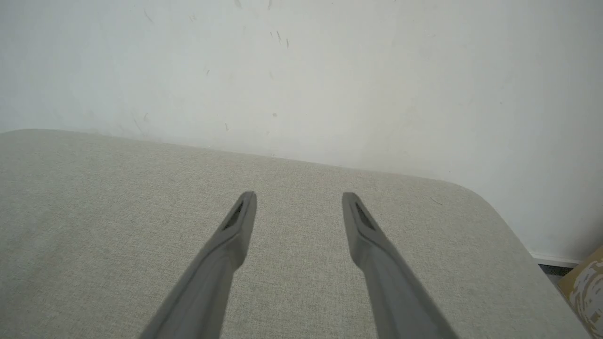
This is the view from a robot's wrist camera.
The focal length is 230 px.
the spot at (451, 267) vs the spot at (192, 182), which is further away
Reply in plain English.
I think the spot at (192, 182).

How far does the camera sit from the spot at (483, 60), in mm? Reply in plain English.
Its depth is about 421 mm.

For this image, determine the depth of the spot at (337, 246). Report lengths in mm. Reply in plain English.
Looks like 277 mm.

